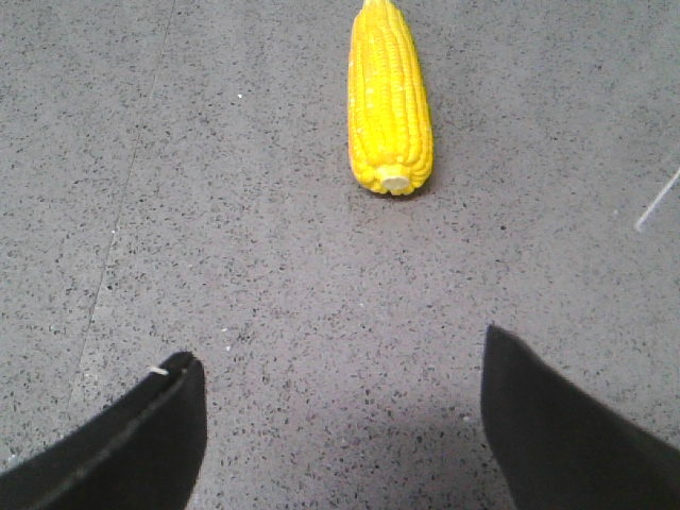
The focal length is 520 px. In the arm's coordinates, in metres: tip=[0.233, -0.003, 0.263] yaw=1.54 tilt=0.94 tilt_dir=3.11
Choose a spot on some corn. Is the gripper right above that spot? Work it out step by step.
Corn: pixel (388, 111)
Where the gripper would land: (354, 493)
Gap right in the image ~ 0.027 m
Gap up in the image ~ 0.199 m
Image right, in the arm's axes = (cos(yaw), sin(yaw)) = (cos(1.54), sin(1.54)) = (0.031, 1.000)
Image up, in the arm's axes = (-sin(yaw), cos(yaw)) = (-1.000, 0.031)
Move = gap right * image right + gap up * image up = 0.027 * (0.031, 1.000) + 0.199 * (-1.000, 0.031) = (-0.198, 0.033) m
Target = tip + move = (0.233, -0.003) + (-0.198, 0.033) = (0.035, 0.030) m
Distance to move = sqrt((-0.198)**2 + 0.033**2) = 0.201 m
Lined up (within 0.02 m)? 0.201 >= 0.02, so no
